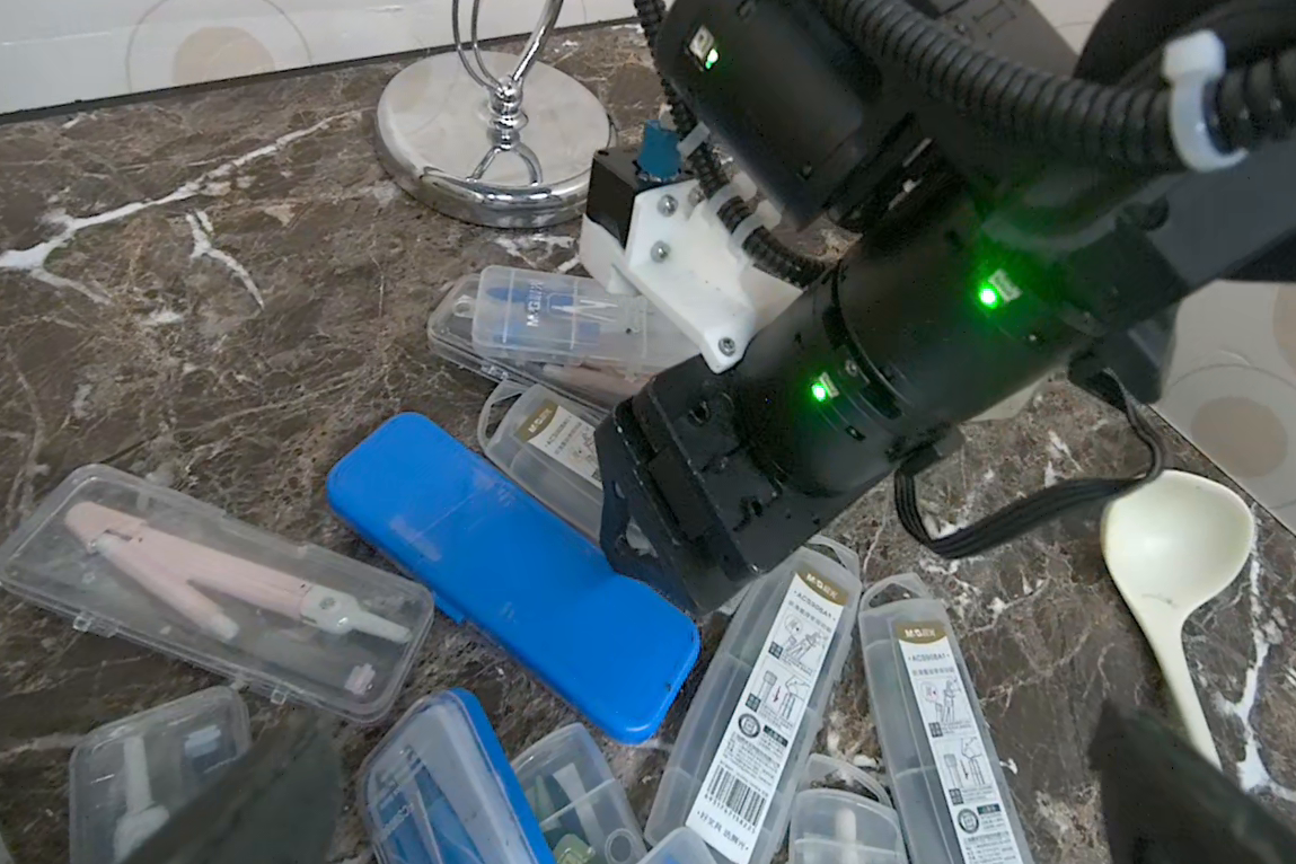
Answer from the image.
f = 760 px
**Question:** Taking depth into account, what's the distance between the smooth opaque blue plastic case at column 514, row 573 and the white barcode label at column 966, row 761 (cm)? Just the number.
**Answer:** 18.9

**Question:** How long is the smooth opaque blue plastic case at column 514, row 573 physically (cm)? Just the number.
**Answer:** 15.7

